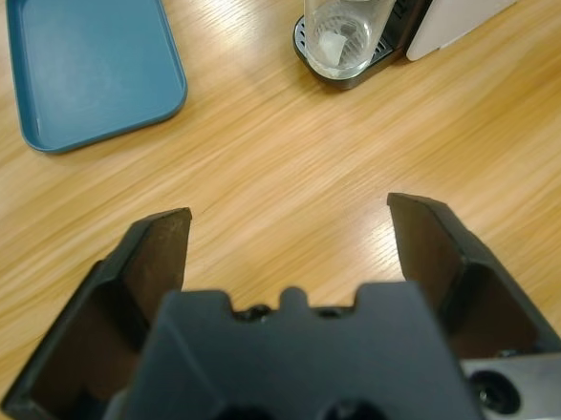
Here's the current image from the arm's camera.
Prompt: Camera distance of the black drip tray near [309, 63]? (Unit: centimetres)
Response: 28.2 centimetres

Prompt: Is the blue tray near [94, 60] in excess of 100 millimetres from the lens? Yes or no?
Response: Yes

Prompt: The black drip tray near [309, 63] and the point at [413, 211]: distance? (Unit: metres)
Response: 0.229 metres

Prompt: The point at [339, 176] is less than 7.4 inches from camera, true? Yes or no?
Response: No

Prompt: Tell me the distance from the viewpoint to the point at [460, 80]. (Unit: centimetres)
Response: 29.9 centimetres

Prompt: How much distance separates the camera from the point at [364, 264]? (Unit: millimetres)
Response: 258 millimetres

